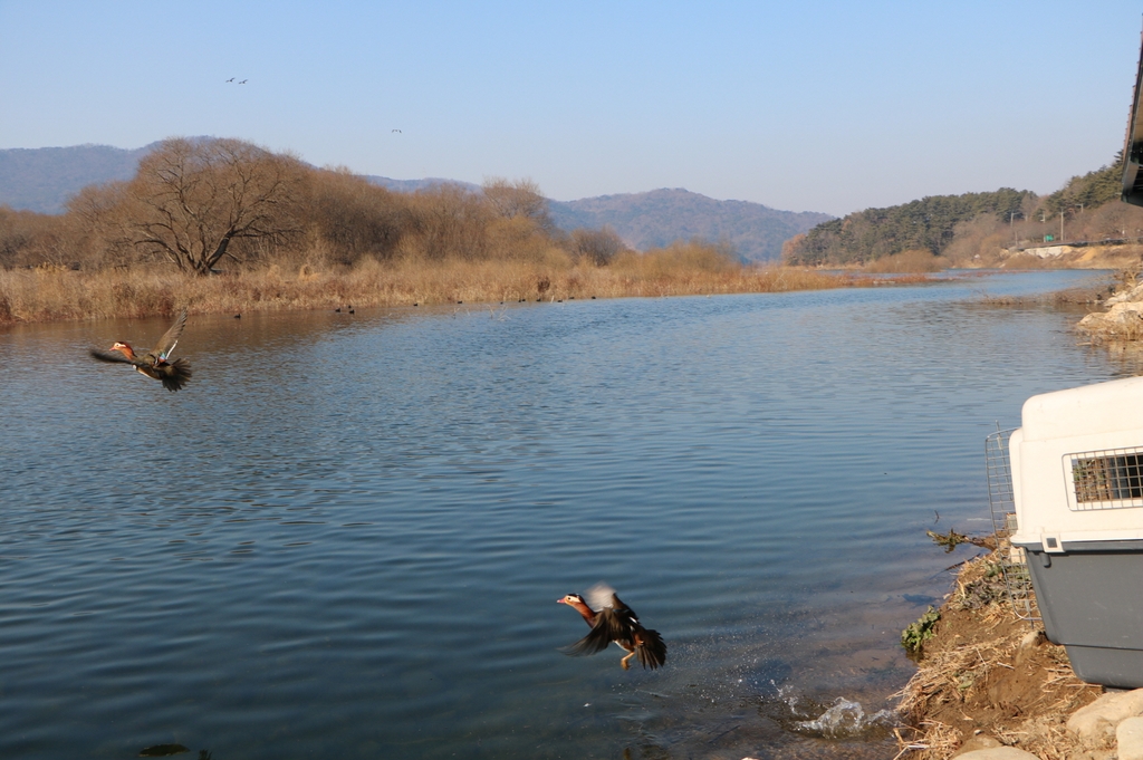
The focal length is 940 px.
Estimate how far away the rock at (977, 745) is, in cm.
443.4
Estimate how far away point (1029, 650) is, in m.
5.07
